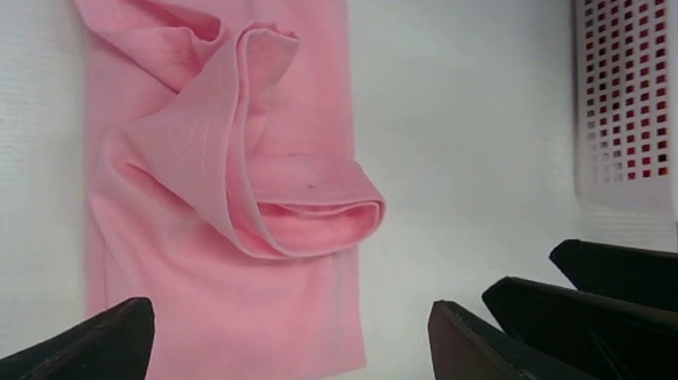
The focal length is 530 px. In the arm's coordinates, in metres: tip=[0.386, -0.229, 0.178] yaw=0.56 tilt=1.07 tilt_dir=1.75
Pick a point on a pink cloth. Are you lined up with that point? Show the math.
Pink cloth: pixel (234, 204)
Going straight down, the gripper lands at: (129, 298)
Error right in the image ≈ 0.025 m
Error up in the image ≈ 0.043 m
Image right, in the arm's axes = (cos(yaw), sin(yaw)) = (cos(0.56), sin(0.56)) = (0.847, 0.531)
Image up, in the arm's axes = (-sin(yaw), cos(yaw)) = (-0.531, 0.847)
Move = error right · image right + error up · image up = 0.025 · (0.847, 0.531) + 0.043 · (-0.531, 0.847) = (-0.002, 0.050) m
Target = tip + move = (0.386, -0.229) + (-0.002, 0.050) = (0.384, -0.179) m
Length of the move = √((-0.002)² + 0.050²) = 0.050 m
Lined up (within 0.02 m)? 0.050 ≥ 0.02, so no
